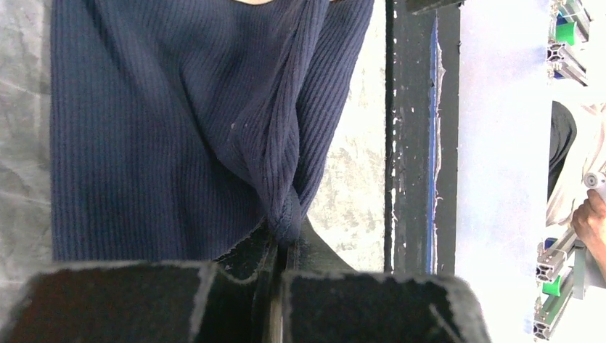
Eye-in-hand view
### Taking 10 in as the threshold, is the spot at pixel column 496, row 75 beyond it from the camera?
Yes

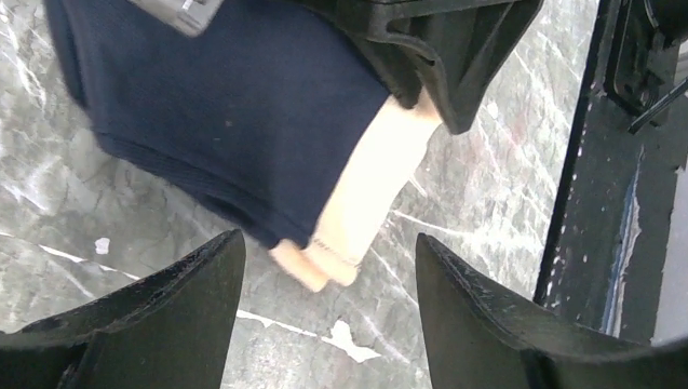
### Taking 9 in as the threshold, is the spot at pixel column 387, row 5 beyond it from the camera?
No

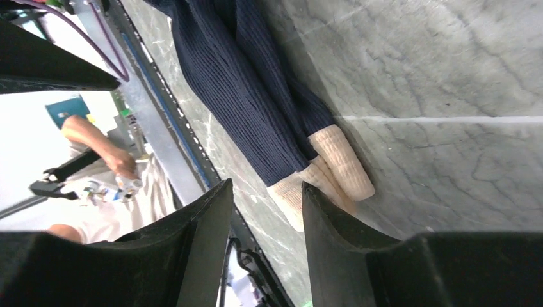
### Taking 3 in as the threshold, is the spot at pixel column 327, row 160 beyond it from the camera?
Yes

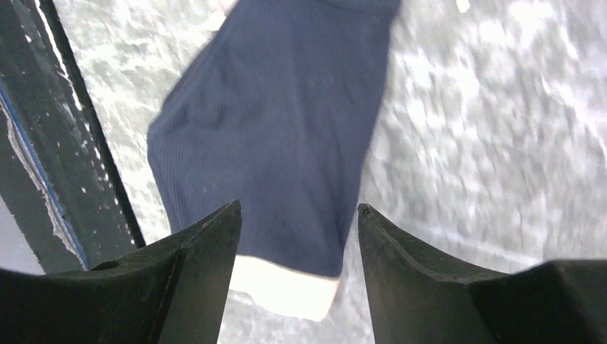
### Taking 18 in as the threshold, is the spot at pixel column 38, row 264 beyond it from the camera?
No

